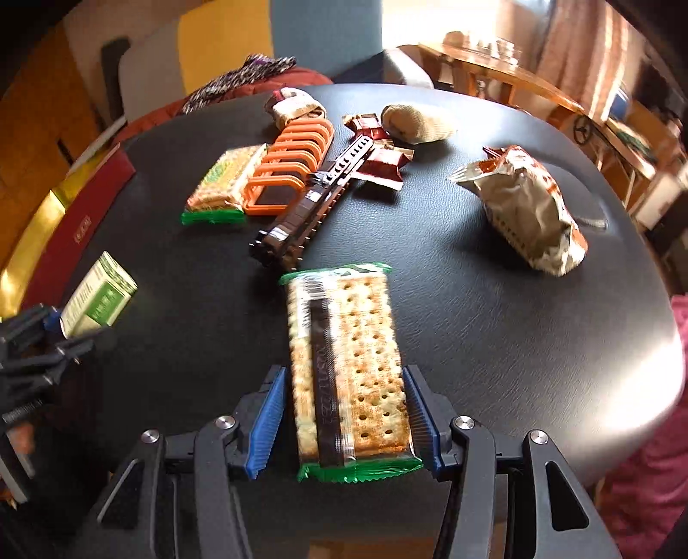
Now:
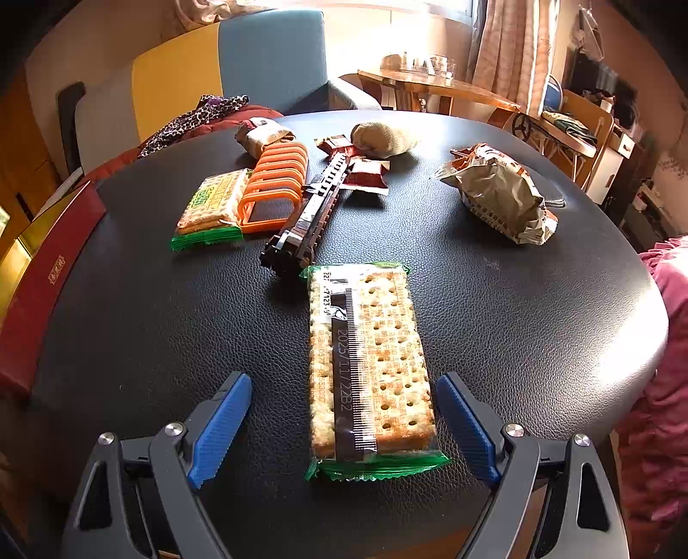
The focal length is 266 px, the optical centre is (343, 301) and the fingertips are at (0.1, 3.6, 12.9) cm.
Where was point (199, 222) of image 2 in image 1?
[207, 201]
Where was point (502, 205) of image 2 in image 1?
[521, 223]
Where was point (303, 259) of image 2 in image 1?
[285, 259]
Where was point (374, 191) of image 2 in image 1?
[386, 184]
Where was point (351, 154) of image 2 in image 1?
[377, 136]
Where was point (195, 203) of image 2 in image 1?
[209, 178]
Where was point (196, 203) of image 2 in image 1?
[210, 178]
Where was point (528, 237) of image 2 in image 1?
[545, 265]
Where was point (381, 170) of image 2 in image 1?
[400, 160]
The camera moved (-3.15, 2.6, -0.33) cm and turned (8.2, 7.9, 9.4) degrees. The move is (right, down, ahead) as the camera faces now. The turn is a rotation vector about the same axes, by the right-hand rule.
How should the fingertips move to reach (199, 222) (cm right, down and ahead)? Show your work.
Same point in image 1: (207, 201)
Lens distortion: too large to triangulate
Depth by eye ≈ 17.2 cm
Right of the camera ≈ -10.8 cm
Down from the camera ≈ -5.9 cm
Offset = (right, down, depth) - fingertips = (-10.8, -5.9, 17.2) - (0.1, 3.6, 12.9) = (-10.9, -9.5, 4.3) cm
Between the fingers? no
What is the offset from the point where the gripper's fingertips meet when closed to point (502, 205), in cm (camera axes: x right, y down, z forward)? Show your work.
Same point in image 1: (521, 223)
Lens distortion: too large to triangulate
Depth by eye ≈ 16.5 cm
Right of the camera ≈ 12.1 cm
Down from the camera ≈ -7.3 cm
Offset = (right, down, depth) - fingertips = (12.1, -7.3, 16.5) - (0.1, 3.6, 12.9) = (12.0, -10.9, 3.6) cm
Between the fingers? no
